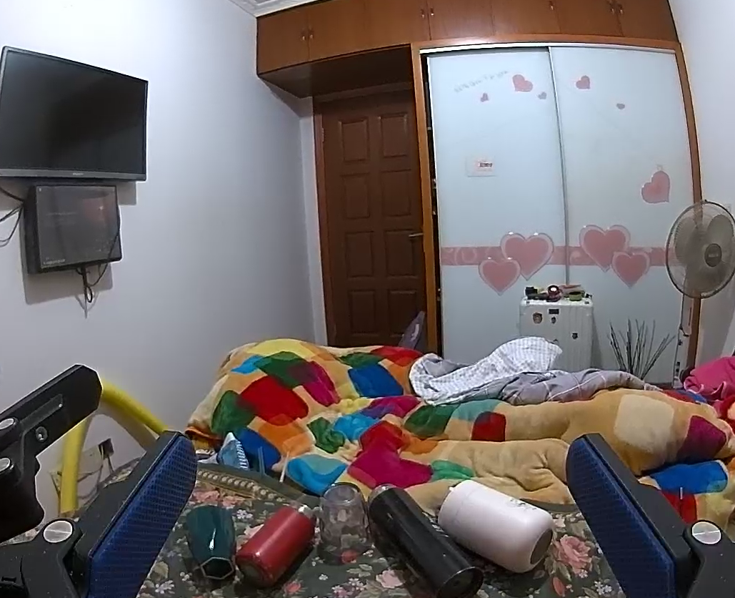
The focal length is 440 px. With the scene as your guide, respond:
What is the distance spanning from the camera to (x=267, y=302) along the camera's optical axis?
108.14 inches

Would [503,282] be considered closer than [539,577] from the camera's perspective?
No

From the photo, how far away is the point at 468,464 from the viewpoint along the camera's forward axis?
0.866 meters

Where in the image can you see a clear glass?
(343, 512)

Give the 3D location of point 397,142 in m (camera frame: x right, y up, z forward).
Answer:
(0.208, 1.102, 2.986)

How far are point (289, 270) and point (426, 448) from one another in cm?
225.5

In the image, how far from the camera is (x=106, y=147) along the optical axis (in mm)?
1401

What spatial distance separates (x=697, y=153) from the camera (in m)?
1.823

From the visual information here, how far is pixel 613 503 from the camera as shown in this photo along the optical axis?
0.085m

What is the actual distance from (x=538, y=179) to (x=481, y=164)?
12.64 inches

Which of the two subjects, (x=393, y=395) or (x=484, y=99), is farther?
(x=484, y=99)

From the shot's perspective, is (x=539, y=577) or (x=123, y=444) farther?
(x=123, y=444)

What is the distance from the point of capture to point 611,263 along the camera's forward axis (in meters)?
2.100

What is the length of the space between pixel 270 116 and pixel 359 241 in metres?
1.097

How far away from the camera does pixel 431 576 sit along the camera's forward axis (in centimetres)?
41.2

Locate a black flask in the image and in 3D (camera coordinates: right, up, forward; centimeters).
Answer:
[423,543], at (6.4, -28.4, 45.8)

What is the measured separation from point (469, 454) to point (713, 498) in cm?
53.1

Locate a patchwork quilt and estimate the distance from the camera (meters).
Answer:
(391,421), 1.058 meters

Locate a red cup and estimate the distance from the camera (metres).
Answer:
(275, 544), 0.484 metres

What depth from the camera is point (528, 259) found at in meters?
2.263

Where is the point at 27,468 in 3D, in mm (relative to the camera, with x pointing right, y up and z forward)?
(-95, -46, 89)

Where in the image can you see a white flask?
[494, 525]

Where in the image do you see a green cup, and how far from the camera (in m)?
(211, 539), 0.483 m
